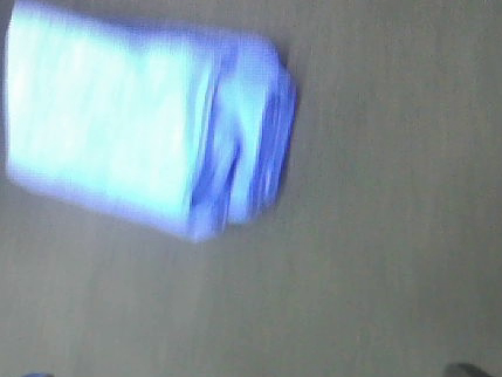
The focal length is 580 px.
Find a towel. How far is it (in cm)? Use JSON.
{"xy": [143, 127], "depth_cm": 34.5}
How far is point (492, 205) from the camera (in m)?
0.32
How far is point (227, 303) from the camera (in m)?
0.37
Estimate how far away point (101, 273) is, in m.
0.40
